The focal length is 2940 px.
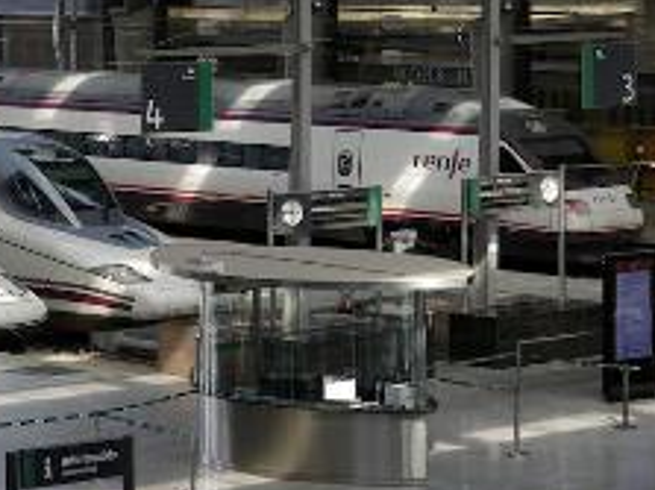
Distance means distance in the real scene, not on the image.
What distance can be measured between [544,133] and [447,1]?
1396 cm

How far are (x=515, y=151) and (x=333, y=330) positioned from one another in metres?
17.2

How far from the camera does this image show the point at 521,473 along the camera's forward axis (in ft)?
85.1

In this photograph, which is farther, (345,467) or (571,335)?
(571,335)

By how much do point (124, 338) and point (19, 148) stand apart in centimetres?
572

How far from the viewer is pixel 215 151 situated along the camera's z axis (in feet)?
150

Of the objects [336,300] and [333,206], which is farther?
[333,206]

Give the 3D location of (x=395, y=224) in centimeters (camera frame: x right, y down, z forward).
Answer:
(100, -30, 4334)

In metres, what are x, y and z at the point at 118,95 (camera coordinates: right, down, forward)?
(-3.38, -2.43, 47.73)

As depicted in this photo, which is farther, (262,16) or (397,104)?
(262,16)

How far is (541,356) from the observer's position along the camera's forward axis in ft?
106

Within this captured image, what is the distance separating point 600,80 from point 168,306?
22.6ft

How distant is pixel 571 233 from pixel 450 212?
1.90 m

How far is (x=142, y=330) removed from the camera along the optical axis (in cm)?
3448

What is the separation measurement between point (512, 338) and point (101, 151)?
52.8ft

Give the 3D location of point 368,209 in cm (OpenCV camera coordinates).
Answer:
(43, -37, 3089)

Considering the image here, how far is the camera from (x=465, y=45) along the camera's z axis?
56084 millimetres

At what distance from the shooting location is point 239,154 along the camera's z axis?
1780 inches

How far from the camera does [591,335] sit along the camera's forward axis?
32.8 meters

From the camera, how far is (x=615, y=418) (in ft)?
95.2

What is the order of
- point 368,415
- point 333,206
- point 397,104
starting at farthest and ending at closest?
point 397,104
point 333,206
point 368,415

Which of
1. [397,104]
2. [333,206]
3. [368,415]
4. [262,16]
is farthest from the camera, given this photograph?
[262,16]

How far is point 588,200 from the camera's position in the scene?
137 ft
